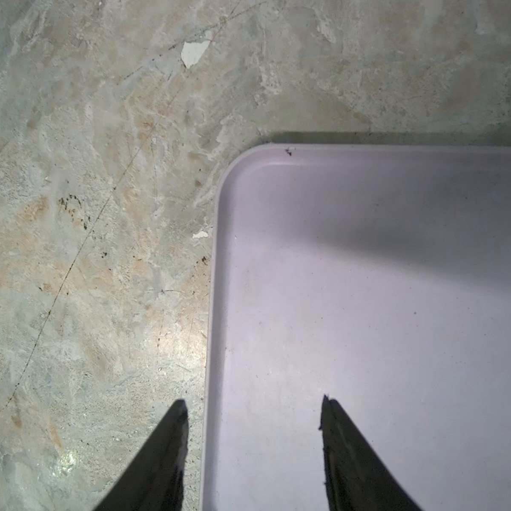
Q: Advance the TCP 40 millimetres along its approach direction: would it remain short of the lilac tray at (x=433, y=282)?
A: Yep.
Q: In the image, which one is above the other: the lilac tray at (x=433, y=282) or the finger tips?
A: The lilac tray at (x=433, y=282) appears above the finger tips in the image.
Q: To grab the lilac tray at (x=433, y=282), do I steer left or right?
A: That's right.
